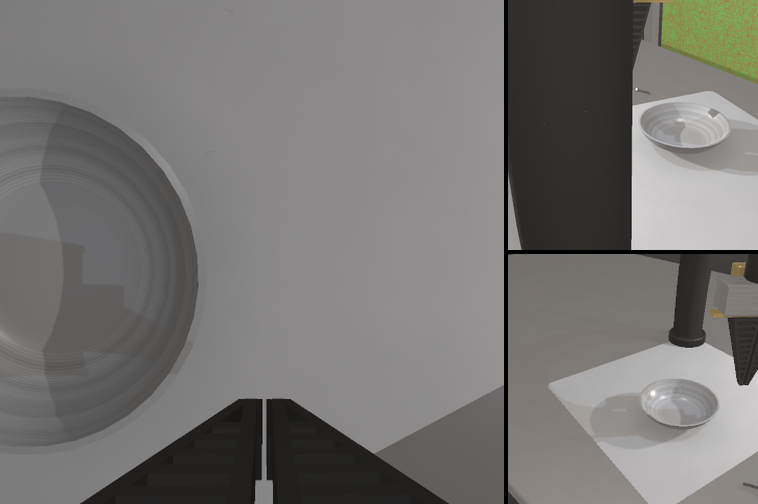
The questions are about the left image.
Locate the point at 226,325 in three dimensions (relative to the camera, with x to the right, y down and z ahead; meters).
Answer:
(-0.011, 0.032, 0.226)

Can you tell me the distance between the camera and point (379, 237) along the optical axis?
0.220 metres

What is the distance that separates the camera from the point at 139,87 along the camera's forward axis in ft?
0.728

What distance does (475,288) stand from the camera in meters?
0.220

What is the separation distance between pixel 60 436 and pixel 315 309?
0.366ft

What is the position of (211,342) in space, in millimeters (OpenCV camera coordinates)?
(-17, 39, 227)

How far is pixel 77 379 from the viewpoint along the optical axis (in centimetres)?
22.0

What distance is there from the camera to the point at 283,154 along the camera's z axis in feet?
0.723

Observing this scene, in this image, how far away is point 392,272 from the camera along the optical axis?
0.221 metres

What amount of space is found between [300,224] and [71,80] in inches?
4.45

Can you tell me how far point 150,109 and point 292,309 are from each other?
0.339 ft

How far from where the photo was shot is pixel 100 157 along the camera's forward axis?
211mm

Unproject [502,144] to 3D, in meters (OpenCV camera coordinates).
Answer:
(0.105, -0.045, 0.215)

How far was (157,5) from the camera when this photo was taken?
21.9 centimetres

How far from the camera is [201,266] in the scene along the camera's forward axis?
19.2cm

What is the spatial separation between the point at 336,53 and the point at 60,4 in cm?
11.6
